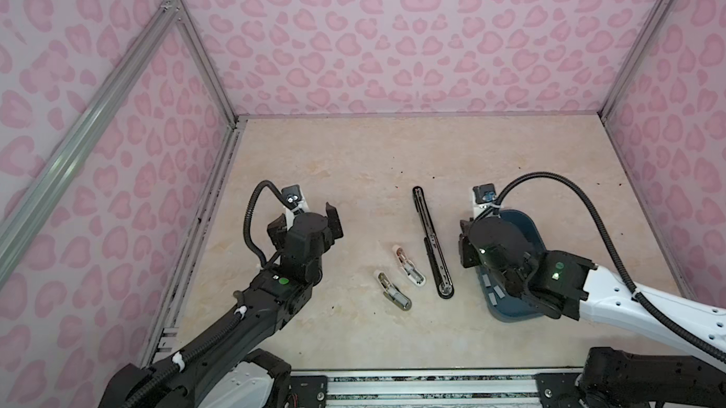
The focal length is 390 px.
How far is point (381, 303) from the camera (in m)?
0.866
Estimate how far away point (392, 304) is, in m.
0.862
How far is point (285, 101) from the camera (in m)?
1.227
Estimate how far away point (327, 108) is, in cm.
125.4
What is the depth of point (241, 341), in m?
0.516
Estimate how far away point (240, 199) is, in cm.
104.6
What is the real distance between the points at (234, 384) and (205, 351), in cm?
15.2
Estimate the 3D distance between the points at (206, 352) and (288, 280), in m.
0.165
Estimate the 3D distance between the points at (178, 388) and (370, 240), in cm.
56.8
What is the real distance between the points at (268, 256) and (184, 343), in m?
0.360
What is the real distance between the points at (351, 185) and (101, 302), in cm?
57.9
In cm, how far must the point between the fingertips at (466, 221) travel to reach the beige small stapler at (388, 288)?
24.3
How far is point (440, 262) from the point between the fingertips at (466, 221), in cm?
16.8
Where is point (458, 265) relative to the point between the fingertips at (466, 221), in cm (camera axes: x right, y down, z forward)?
0.3, 13.0, 13.7
